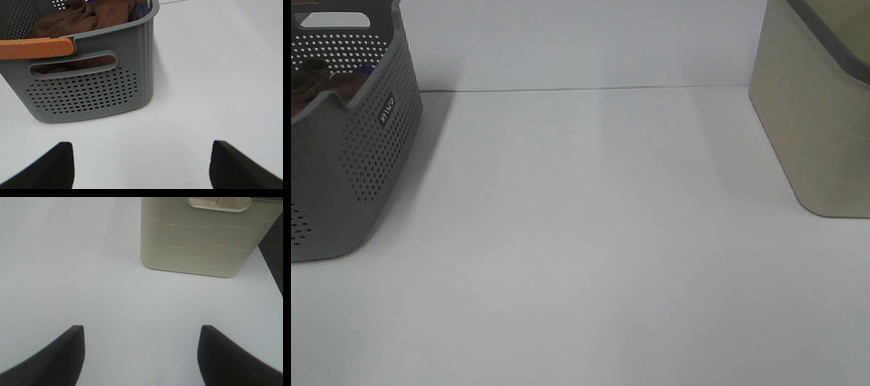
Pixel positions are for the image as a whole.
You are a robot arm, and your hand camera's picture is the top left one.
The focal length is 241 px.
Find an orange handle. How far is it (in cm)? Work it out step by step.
Pixel: (30, 47)
Edge pixels: (29, 38), (30, 58)
Size in the image = √((30 − 29)² + (58 − 38)²) = 20 px
Physical size ≈ 2.5 cm
Depth = focal length × physical size ÷ size in the image = 241 × 2.5 ÷ 20 = 30.1 cm
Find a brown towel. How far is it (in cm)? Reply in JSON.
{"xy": [84, 17], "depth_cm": 49.4}
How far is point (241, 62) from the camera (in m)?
0.529
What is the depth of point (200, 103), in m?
0.461
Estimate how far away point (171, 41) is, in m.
0.591
